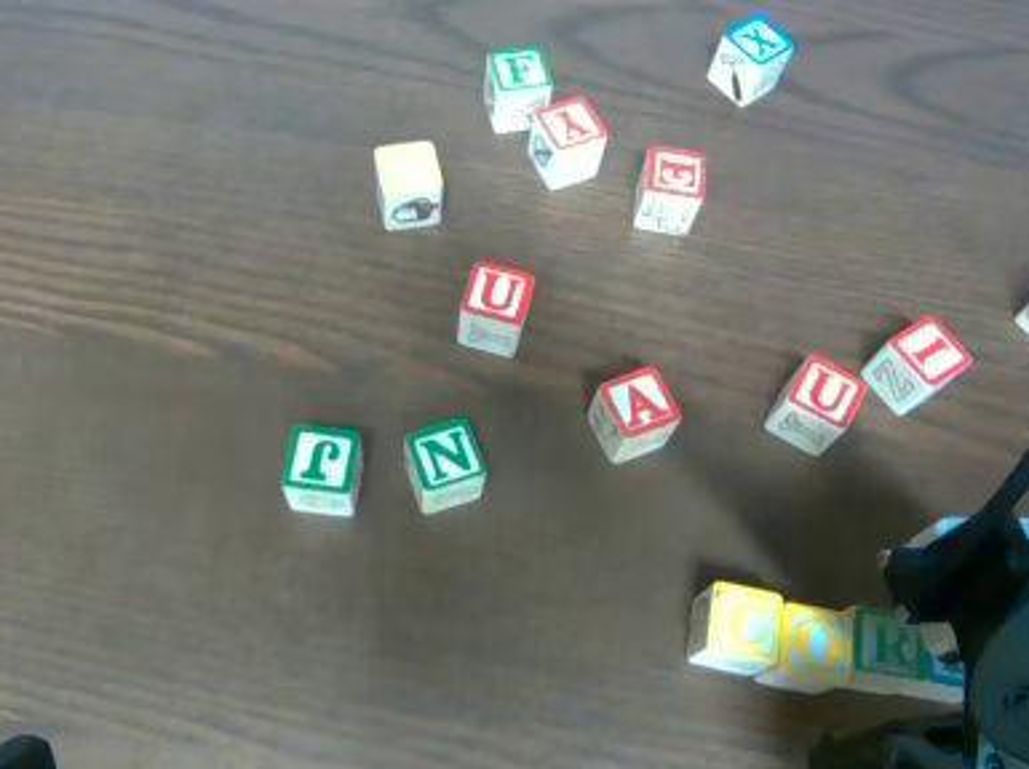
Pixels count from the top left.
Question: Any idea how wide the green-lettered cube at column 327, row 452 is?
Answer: 1.2 inches

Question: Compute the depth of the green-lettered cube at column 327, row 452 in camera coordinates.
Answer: 14.8 inches

